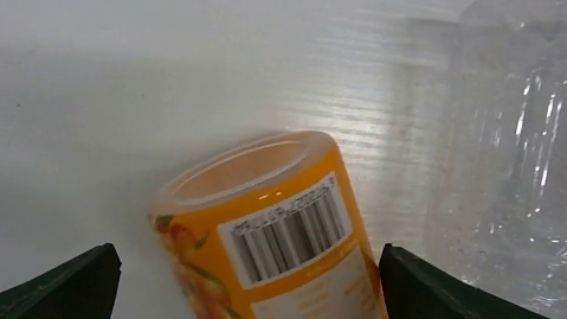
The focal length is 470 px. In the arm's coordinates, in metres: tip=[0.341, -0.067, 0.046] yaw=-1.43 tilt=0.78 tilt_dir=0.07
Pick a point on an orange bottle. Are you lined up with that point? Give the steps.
Orange bottle: at (259, 228)
Going straight down, the gripper lands at: (247, 257)
Gap right in the image ≈ 0.003 m
Gap up in the image ≈ 0.014 m
Image right, in the arm's axes = (cos(yaw), sin(yaw)) = (cos(-1.43), sin(-1.43)) = (0.140, -0.990)
Image up, in the arm's axes = (-sin(yaw), cos(yaw)) = (0.990, 0.140)
Move = gap right * image right + gap up * image up = 0.003 * (0.140, -0.990) + 0.014 * (0.990, 0.140) = (0.014, -0.001) m
New position = tip + move = (0.341, -0.067) + (0.014, -0.001) = (0.355, -0.068) m
Length of the move = sqrt(0.014^2 + (-0.001)^2) = 0.014 m
Lined up (within 0.02 m)? 0.014 < 0.02, so yes
